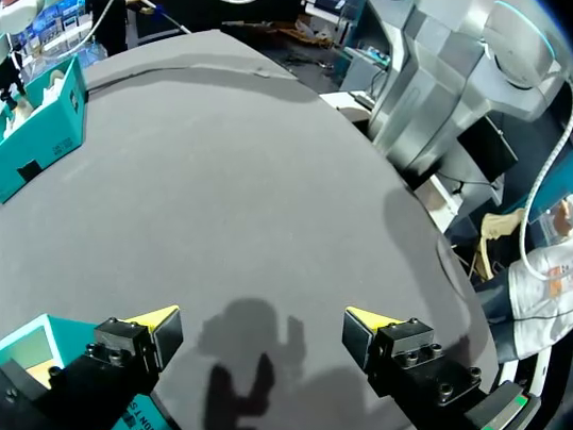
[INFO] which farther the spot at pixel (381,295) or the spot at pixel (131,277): the spot at pixel (381,295)
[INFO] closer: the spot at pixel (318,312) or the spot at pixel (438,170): the spot at pixel (318,312)
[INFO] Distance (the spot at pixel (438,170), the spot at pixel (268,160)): 96 cm
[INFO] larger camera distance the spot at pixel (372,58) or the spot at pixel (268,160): the spot at pixel (372,58)
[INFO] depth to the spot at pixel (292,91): 55 cm
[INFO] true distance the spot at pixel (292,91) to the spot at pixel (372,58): 94 cm
